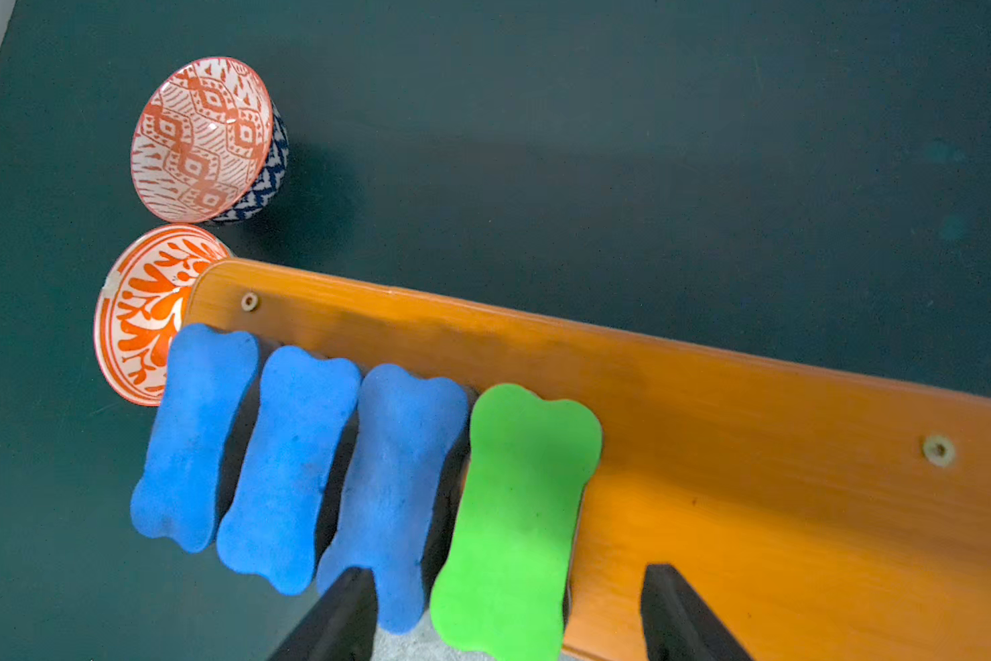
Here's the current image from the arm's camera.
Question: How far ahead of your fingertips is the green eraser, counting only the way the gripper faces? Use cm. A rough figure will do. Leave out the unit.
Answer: 4

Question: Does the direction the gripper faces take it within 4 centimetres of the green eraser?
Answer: Yes

